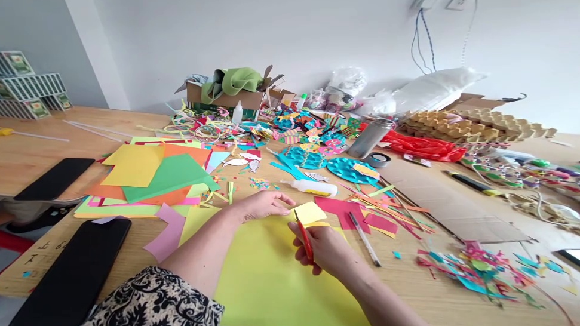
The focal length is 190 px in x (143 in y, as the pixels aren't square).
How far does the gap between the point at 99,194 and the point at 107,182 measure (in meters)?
0.043

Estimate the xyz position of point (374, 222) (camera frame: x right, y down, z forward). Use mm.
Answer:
(177, 173, 494)

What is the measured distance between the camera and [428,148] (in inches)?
33.46

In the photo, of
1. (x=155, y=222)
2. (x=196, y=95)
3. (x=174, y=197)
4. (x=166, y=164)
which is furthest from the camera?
(x=196, y=95)

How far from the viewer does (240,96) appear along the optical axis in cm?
70.3

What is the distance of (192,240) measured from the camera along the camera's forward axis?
0.261m

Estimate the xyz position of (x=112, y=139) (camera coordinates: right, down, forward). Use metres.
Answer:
(-0.567, -0.097, 0.474)

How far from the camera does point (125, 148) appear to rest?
0.443m

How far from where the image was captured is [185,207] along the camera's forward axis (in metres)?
0.357

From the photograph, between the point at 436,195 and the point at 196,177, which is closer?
the point at 196,177

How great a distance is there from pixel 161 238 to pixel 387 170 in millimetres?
688

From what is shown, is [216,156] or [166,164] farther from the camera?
[216,156]

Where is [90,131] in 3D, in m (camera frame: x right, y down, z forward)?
(-0.683, -0.143, 0.485)

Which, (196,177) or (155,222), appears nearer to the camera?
(155,222)

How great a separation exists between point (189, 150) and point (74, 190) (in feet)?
0.958

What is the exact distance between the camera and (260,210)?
33.1 cm

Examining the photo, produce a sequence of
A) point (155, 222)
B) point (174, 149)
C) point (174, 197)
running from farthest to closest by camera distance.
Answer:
point (174, 149), point (174, 197), point (155, 222)

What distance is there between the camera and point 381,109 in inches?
45.93

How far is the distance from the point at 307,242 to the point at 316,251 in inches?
0.72

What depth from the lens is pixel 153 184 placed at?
0.372 m

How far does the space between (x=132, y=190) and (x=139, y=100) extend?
4.123 ft

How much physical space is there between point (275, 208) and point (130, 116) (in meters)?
0.815

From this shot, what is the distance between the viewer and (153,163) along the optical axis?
41.8 cm
